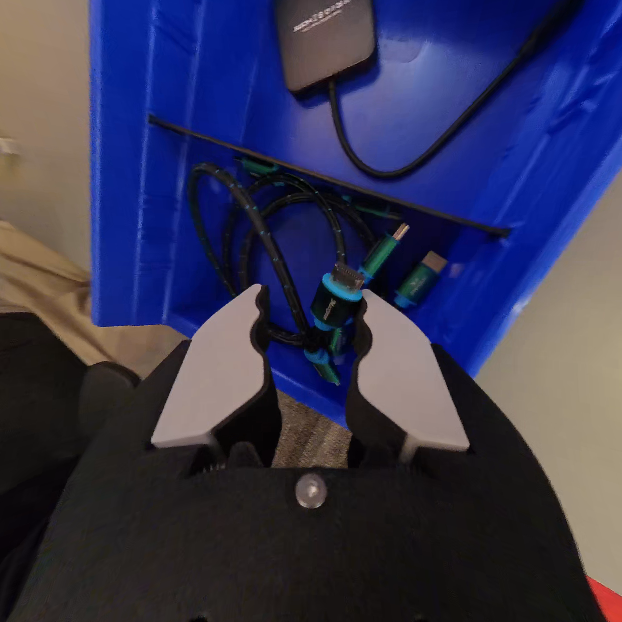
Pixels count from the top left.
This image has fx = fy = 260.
Which of the two, the spot at pixel (x=241, y=132) or the spot at pixel (x=20, y=511), is further from the camera? Reply in plain English.
My answer is the spot at pixel (x=20, y=511).
The spot at pixel (x=35, y=504) closer than 20 cm to the lens? True or false?
false
How far apart are the spot at pixel (x=35, y=504) and the spot at pixel (x=544, y=163) in real space, point to point (centimetres)? Reply in plain English.
About 50.3 cm.
Give the 3D distance separating the spot at pixel (x=241, y=132) and the spot at pixel (x=20, y=511). Give it in centimetres. Reply in plain English.
About 43.2 cm.
Work out how far the spot at pixel (x=606, y=161) is from the camera's viewpoint. Give it in centimetres. Reply in plain English.
Somewhere near 7.1 cm.
Quick check: how far is the spot at pixel (x=501, y=280) from the spot at pixel (x=606, y=161) (centimetres)? Reply in plain English.
roughly 4.1 cm
